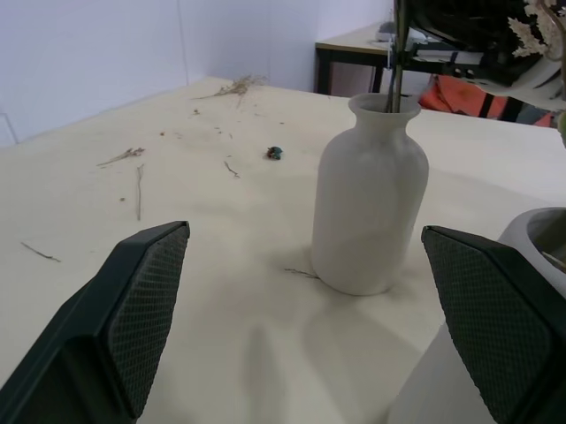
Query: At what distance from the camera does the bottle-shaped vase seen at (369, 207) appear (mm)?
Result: 215
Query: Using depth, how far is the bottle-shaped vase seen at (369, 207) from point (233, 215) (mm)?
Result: 170
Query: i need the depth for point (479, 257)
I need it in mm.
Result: 76
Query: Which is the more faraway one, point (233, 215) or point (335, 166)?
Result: point (233, 215)
